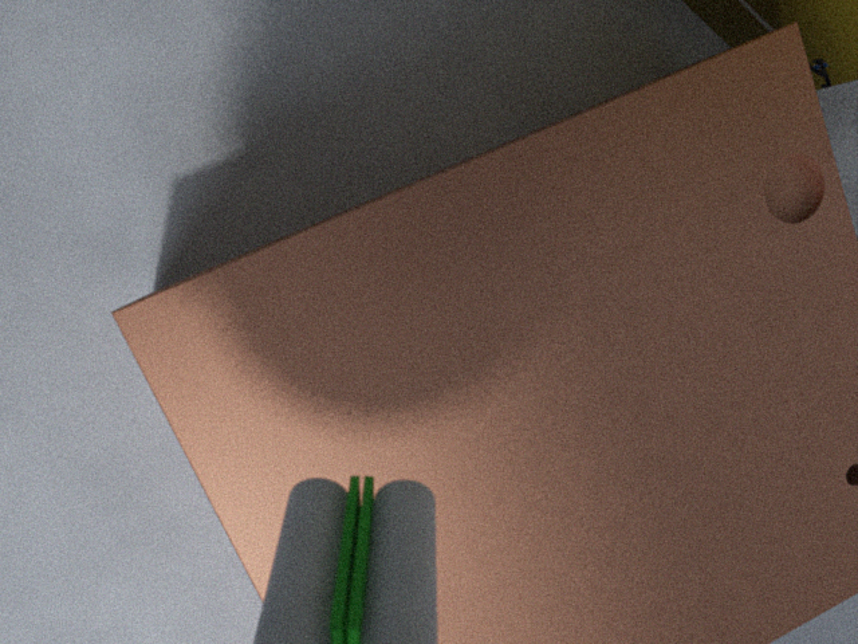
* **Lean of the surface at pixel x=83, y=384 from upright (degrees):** 90
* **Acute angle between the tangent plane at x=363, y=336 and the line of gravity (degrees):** 90
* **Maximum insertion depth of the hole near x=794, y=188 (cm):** 0.3
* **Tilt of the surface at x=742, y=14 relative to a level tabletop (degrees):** 90
